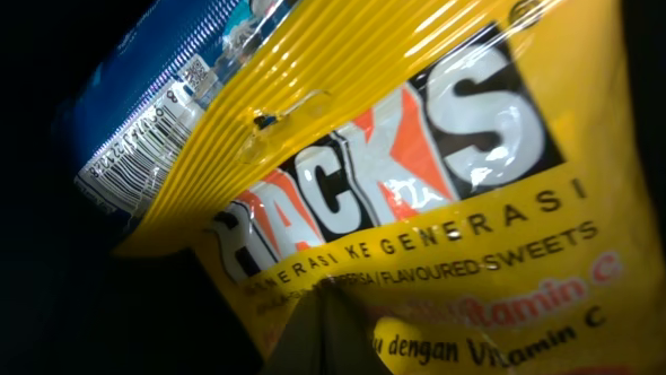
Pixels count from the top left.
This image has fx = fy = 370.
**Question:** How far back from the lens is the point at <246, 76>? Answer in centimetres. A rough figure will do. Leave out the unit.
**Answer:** 6

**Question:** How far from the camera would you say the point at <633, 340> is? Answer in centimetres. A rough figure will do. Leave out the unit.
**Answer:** 7

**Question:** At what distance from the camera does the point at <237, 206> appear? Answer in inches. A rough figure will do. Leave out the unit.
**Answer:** 3

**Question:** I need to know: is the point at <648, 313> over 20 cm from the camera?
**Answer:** Nope

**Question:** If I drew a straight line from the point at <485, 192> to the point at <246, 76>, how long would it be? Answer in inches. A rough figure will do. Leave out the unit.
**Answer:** 2

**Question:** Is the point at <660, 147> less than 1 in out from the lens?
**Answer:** Nope

